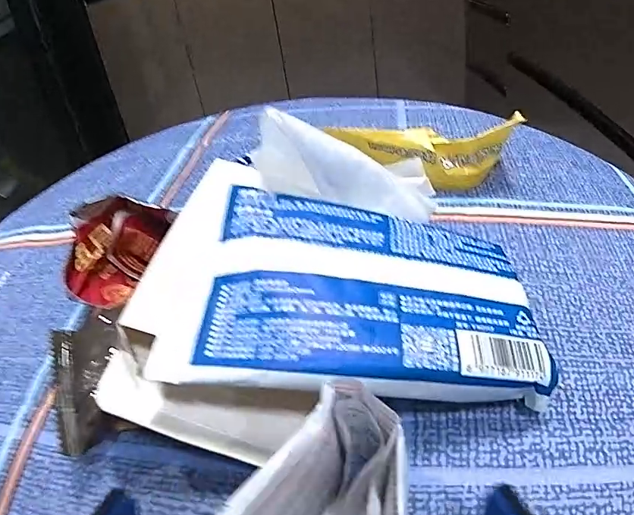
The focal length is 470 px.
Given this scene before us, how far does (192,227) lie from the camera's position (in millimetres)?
171

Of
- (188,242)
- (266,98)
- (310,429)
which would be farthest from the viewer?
(266,98)

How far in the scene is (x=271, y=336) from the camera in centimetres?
13.6

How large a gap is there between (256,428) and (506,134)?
0.695 ft

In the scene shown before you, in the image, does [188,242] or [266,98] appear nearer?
[188,242]

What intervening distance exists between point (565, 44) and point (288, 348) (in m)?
1.032

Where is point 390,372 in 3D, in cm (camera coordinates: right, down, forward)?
(2.1, 3.3, 13.1)

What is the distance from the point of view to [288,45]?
1.474 metres

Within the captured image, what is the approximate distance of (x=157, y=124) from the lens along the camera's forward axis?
63.94 inches

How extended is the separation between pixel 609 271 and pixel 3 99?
1.450 meters

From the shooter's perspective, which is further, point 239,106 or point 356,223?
point 239,106

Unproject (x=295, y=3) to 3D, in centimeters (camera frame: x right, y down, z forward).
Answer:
(-6.7, -85.2, 138.4)

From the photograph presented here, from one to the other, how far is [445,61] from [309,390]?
164.2cm

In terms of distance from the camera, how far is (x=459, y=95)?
5.253ft

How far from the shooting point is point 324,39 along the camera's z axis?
1468mm

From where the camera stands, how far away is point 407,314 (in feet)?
0.475

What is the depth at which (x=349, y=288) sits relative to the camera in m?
0.149

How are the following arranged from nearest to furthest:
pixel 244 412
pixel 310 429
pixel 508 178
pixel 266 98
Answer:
1. pixel 310 429
2. pixel 244 412
3. pixel 508 178
4. pixel 266 98

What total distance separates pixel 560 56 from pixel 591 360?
3.225 feet

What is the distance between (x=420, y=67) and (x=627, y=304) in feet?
5.065

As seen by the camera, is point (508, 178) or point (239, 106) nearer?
point (508, 178)

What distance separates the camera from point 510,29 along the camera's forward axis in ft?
3.608

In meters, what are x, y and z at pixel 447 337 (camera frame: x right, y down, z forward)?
(0.041, 0.024, 0.140)
